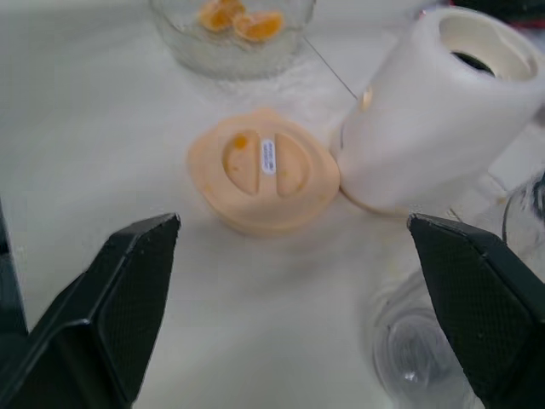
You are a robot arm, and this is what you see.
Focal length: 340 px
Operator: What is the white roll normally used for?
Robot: Wiping up spills or drying hands
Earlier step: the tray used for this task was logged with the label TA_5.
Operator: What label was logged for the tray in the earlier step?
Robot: TA_5
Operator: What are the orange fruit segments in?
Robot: The orange segments are in a clear glass bowl.
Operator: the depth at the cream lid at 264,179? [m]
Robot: 0.290
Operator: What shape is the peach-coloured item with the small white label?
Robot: Roughly round
